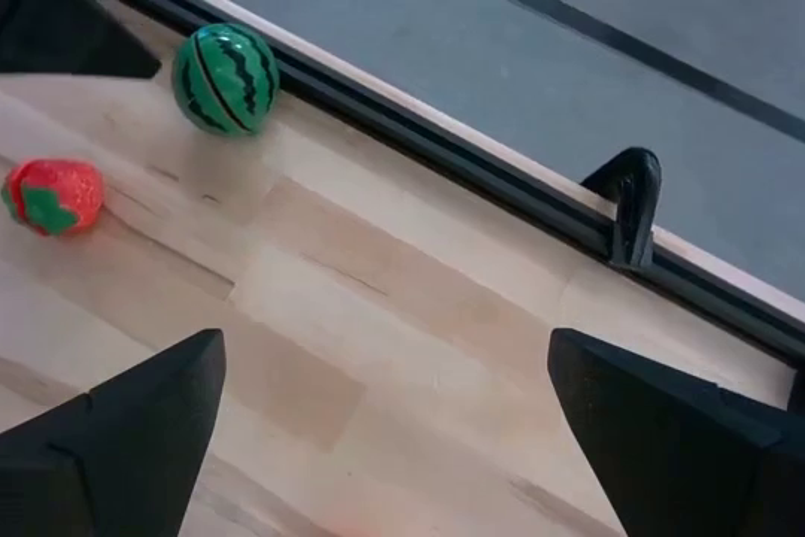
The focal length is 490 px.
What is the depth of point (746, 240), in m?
1.292
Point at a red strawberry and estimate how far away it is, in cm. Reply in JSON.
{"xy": [51, 191], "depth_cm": 25.7}
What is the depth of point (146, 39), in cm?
33.0
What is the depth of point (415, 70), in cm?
136.8
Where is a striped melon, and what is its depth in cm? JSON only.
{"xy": [224, 66], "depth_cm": 26.8}
